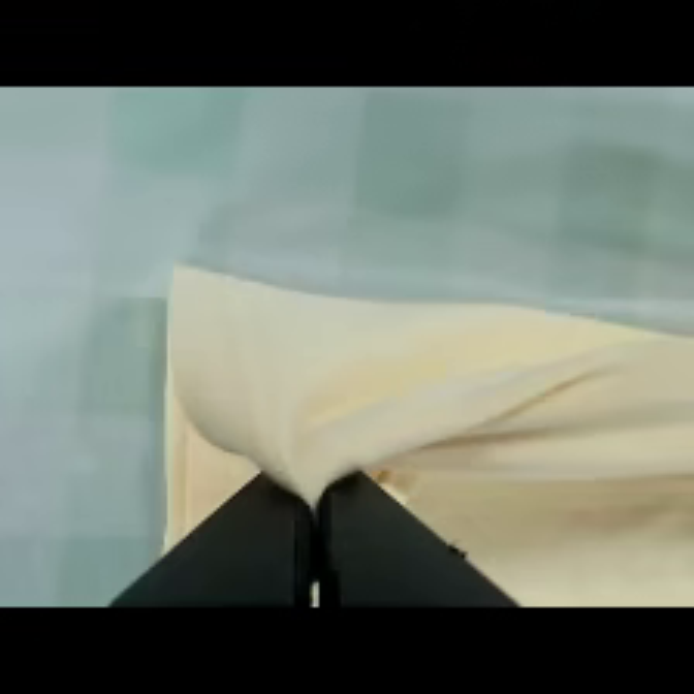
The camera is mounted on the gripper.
Under 0.38 m from the camera, the surface at (x=636, y=162)? True or false? -> True
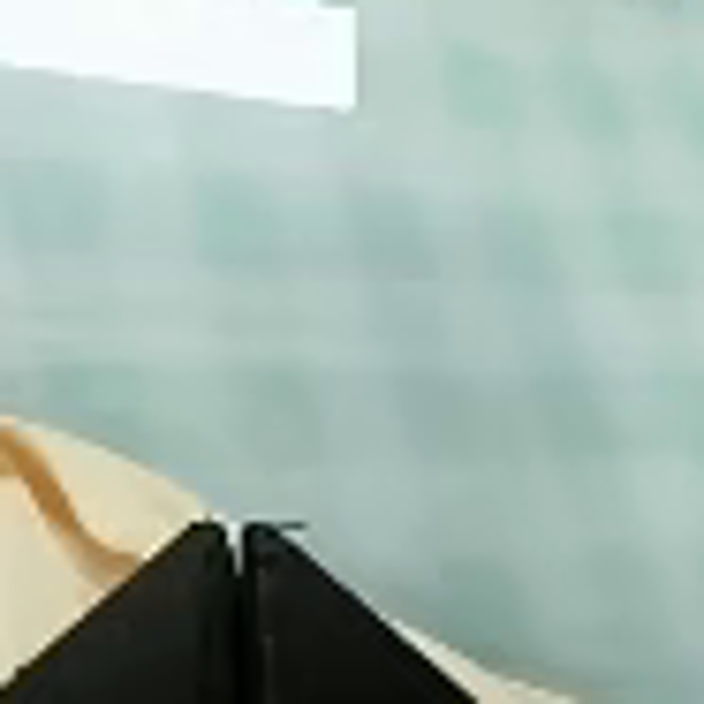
Under 0.3 m from the camera, the surface at (x=79, y=18)? True or false? -> False
